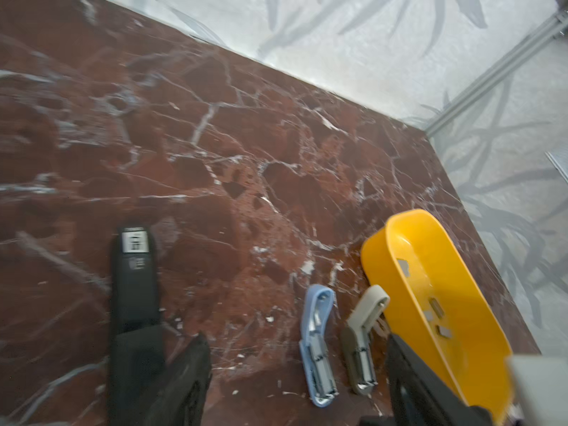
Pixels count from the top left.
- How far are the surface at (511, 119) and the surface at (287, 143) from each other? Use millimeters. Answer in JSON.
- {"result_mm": 650}
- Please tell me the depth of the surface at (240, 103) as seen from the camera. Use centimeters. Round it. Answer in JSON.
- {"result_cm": 38}
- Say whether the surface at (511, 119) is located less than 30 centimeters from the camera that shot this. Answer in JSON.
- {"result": false}
